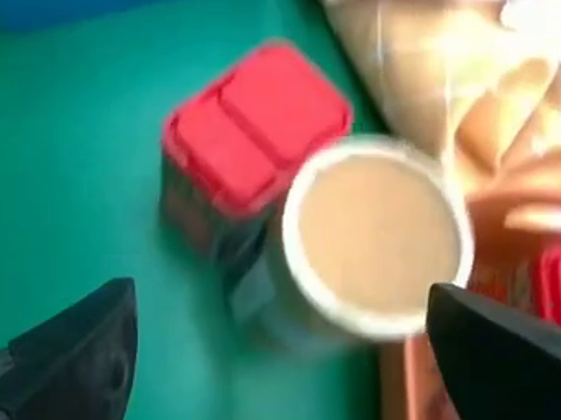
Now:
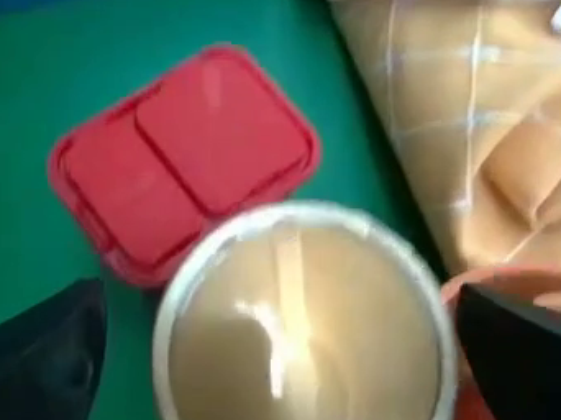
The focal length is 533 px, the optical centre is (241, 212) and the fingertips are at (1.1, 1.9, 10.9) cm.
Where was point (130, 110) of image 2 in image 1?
[215, 92]
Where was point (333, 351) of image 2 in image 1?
[389, 247]
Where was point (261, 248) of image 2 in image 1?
[338, 176]
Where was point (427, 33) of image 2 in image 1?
[406, 29]
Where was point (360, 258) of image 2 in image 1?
[403, 179]
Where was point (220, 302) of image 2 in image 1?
[313, 210]
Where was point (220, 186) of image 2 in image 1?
[288, 141]
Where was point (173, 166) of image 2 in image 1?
[252, 130]
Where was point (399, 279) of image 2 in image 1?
[431, 192]
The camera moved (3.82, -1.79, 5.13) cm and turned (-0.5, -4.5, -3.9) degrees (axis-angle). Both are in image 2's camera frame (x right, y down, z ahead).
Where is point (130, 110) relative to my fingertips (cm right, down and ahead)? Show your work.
In image 1: (215, 92)
Lens distortion: small
Corrected for the turn = (215, 92) rotated by (0.5, 4.5, 3.9) degrees = (265, 87)
Parallax in x = 265 - 130 = 135 px
Pixels from centre = 265 - 241 = 24 px
Depth = (focal length × move right - pixels from centre × move ahead) / parallax = (533 × 3.82 - 24 × 5.13) / 135 = (2036.06 - 123.12) / 135 = 1912.94 / 135 = 14.2 cm
Right of the camera = (x - centre x) × depth / focal length = (130 - 241) × 14.2 / 533 = -3.0 cm
Down from the camera = (y - centre y) × depth / focal length = (110 - 212) × 14.2 / 533 = -2.7 cm
From the fingertips = (right, down, depth) - fingertips = (-3.0, -2.7, 14.2) - (1.1, 1.9, 10.9) = (-4.1, -4.6, 3.3) cm
Between the fingers? no
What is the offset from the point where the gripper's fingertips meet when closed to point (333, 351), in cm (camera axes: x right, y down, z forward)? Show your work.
In image 1: (389, 247)
Lens distortion: small
Corrected for the turn = (389, 247) rotated by (0.5, 4.5, 3.9) degrees = (432, 255)
Parallax in x = 432 - 333 = 99 px
Pixels from centre = 432 - 241 = 191 px
Depth = (focal length × move right - pixels from centre × move ahead) / parallax = (533 × 3.82 - 191 × 5.13) / 99 = (2036.06 - 979.83) / 99 = 1056.23 / 99 = 10.7 cm
Right of the camera = (x - centre x) × depth / focal length = (333 - 241) × 10.7 / 533 = 1.8 cm
Down from the camera = (y - centre y) × depth / focal length = (351 - 212) × 10.7 / 533 = 2.8 cm
From the fingertips = (right, down, depth) - fingertips = (1.8, 2.8, 10.7) - (1.1, 1.9, 10.9) = (0.7, 0.9, -0.2) cm
Between the fingers? yes
